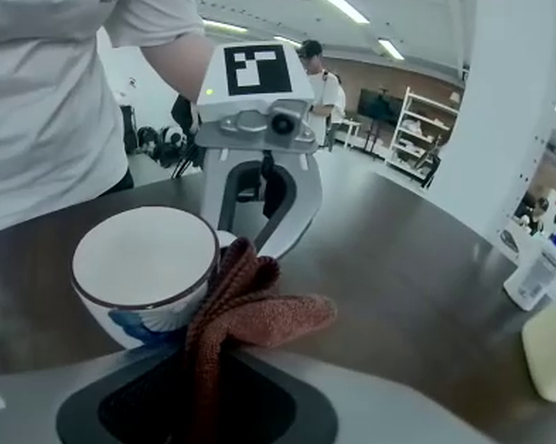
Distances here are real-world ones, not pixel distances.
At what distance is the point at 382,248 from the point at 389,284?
0.072m

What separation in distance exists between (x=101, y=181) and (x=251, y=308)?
34.8cm

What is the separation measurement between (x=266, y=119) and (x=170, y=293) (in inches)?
5.88

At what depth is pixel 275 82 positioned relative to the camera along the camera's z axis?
154 millimetres

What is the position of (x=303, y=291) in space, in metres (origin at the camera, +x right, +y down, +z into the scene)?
(0.028, 0.069, 0.215)

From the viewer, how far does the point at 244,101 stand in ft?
0.494

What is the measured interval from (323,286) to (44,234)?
0.354 meters

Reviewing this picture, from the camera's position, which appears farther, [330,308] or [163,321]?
[330,308]

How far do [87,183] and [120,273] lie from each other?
314 mm

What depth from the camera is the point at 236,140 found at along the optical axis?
0.560 feet

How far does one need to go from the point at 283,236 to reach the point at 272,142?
78 mm

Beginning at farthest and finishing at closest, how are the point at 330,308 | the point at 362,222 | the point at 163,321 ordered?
the point at 362,222, the point at 330,308, the point at 163,321

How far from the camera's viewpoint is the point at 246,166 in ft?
0.552

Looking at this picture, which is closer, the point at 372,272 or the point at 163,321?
the point at 163,321

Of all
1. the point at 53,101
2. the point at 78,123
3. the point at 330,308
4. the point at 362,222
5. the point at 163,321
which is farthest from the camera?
the point at 362,222

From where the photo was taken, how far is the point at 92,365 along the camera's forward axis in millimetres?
47

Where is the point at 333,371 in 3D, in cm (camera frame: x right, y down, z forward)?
(2.4, 5.5, 7.3)

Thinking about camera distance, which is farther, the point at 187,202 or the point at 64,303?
the point at 187,202

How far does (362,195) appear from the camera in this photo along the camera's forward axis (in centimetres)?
45.3

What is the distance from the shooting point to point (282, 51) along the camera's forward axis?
156 mm

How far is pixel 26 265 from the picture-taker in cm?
12.6

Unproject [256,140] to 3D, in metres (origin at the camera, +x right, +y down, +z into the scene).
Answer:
(-0.015, -0.067, 0.172)

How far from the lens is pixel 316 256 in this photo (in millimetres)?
262
